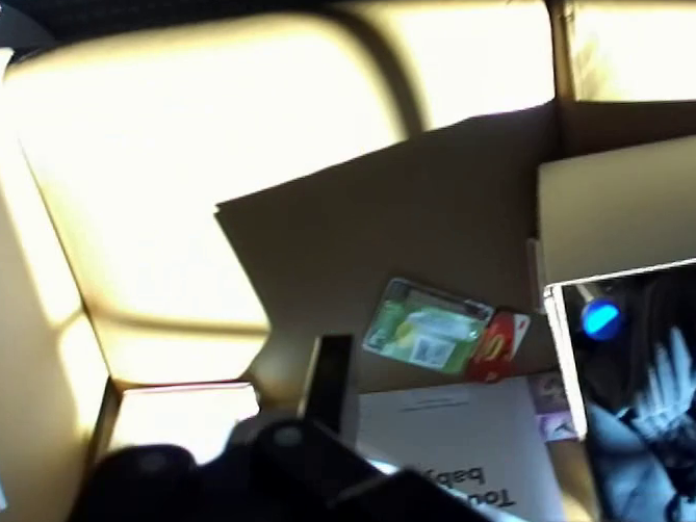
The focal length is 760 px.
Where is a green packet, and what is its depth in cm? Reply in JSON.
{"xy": [428, 322], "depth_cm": 86.4}
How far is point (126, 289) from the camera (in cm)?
87.2
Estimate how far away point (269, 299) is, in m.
0.85
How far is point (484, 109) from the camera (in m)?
0.79
